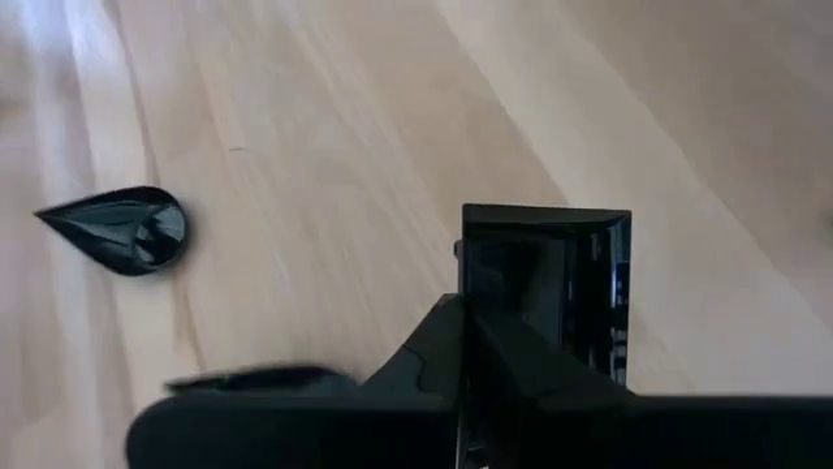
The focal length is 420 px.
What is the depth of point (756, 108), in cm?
15.8
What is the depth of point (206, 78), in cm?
26.5
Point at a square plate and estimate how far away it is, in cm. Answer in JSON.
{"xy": [547, 279], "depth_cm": 11.2}
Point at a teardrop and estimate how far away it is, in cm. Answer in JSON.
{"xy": [124, 231], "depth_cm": 23.0}
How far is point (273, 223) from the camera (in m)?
0.22
